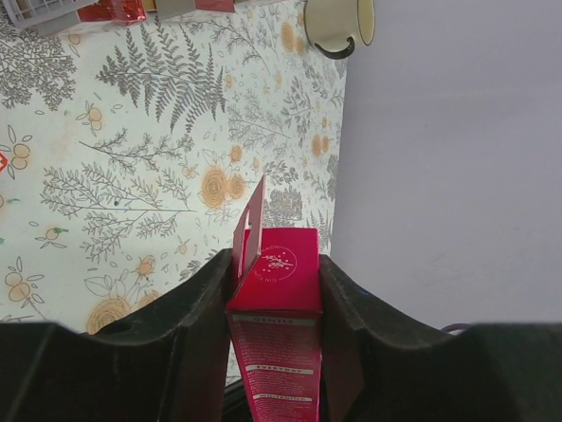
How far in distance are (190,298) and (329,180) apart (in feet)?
2.044

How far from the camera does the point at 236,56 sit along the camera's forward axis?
42.8 centimetres

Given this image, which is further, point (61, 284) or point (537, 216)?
point (537, 216)

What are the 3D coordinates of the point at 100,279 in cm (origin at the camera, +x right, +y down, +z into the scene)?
(-14.2, 5.4, 29.0)

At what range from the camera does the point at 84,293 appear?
278 millimetres

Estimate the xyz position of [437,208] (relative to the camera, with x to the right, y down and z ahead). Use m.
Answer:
(0.286, -0.005, 0.681)

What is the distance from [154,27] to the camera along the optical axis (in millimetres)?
321

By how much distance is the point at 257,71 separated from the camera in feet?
1.530

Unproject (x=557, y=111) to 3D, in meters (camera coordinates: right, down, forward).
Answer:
(0.458, -0.165, 0.614)

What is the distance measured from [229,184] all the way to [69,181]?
19.2cm

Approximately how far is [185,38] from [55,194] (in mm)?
194

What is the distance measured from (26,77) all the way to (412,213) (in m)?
0.627

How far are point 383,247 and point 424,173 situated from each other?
0.525ft

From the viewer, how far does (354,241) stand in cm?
74.4

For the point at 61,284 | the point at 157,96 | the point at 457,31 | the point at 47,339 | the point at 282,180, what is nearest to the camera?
the point at 47,339

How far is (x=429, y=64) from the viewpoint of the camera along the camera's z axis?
0.718m

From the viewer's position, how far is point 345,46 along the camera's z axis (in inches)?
21.57

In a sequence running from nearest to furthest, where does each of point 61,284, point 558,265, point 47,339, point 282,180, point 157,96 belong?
point 47,339, point 61,284, point 157,96, point 282,180, point 558,265

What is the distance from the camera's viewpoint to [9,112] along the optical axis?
228 millimetres

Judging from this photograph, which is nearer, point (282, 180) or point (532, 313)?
point (282, 180)

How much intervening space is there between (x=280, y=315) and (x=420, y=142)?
673 mm

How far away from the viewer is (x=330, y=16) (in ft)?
1.798

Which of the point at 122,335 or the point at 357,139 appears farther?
the point at 357,139
